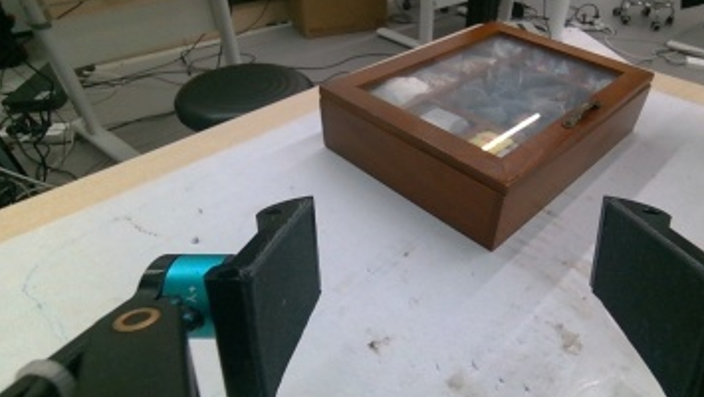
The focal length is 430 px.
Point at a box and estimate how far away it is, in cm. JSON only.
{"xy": [340, 6], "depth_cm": 247.1}
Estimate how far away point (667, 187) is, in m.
0.379
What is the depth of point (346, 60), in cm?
226.4
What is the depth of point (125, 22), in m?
1.468
